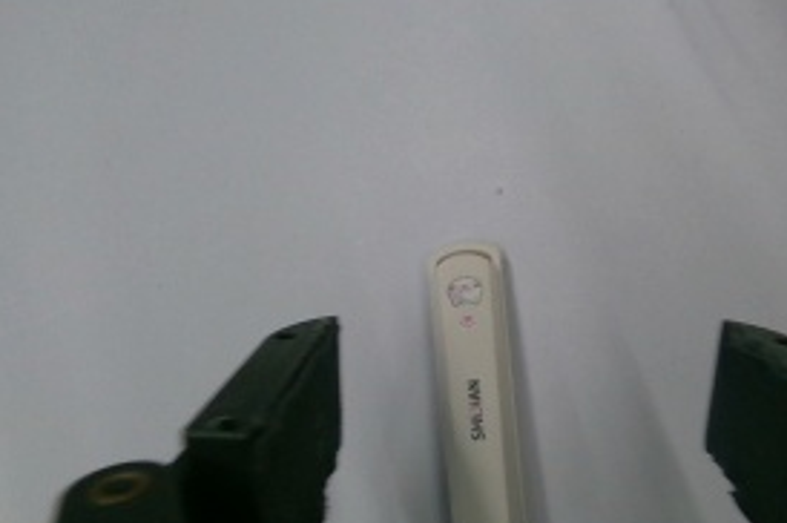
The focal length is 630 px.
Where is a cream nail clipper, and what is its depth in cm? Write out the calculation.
Pixel: (481, 441)
Endpoints: (444, 429), (516, 423)
Apparent size = sqrt((516 - 444)**2 + (429 - 423)**2) = 72 px
Real size ~ 1.4 cm
Distance from the camera = focal length * real size / apparent size = 630 * 1.4 / 72 = 12.2 cm
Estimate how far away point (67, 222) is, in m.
0.150
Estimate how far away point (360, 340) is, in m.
0.135
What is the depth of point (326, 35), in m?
0.159
